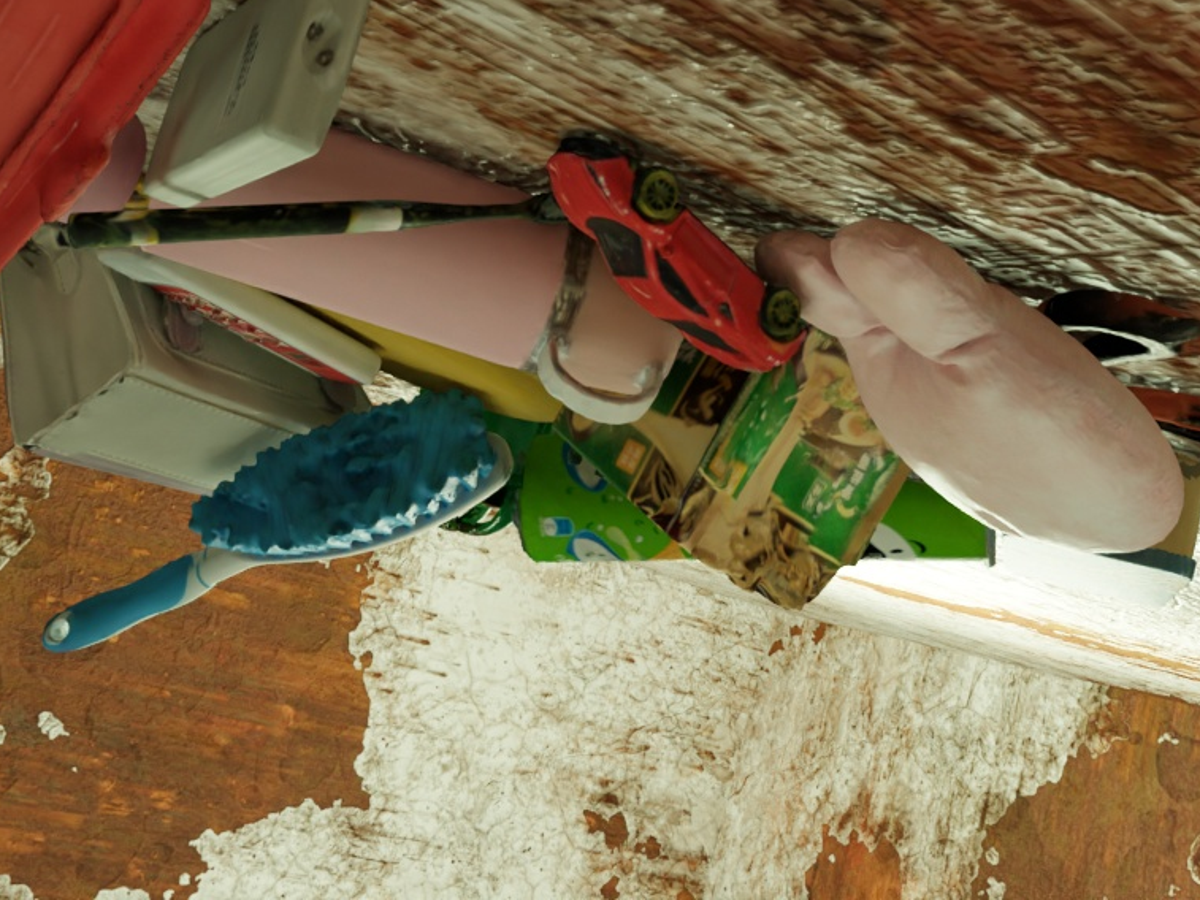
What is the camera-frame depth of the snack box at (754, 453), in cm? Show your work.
Opposite edges: (676, 359), (865, 550)
Physical span across the view ≈ 11.1 cm
Span in pixels = sqrt((865 - 676)^2 + (550 - 359)^2) = 269 px
Focal length ≈ 1450 px
Depth = focal length * physical span / span in pixels = 1450 * 11.1 / 269 = 59.8 cm
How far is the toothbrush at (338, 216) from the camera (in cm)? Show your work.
Opposite edges: (56, 235), (557, 203)
Physical span across the view ≈ 16.5 cm
Span in pixels = sqrt((557 - 56)^2 + (235 - 203)^2) = 502 px
Depth = focal length * physical span / span in pixels = 1450 * 16.5 / 502 = 47.7 cm
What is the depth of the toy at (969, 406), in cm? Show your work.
Opposite edges: (774, 233), (1156, 544)
Physical span across the view ≈ 16.7 cm
Span in pixels = sqrt((1156 - 774)^2 + (544 - 233)^2) = 493 px
Depth = focal length * physical span / span in pixels = 1450 * 16.7 / 493 = 49.1 cm
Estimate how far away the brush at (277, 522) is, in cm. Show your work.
Opposite edges: (46, 623), (511, 466)
Physical span across the view ≈ 25.6 cm
Span in pixels = sqrt((511 - 46)^2 + (623 - 466)^2) = 491 px
Depth = focal length * physical span / span in pixels = 1450 * 25.6 / 491 = 75.6 cm
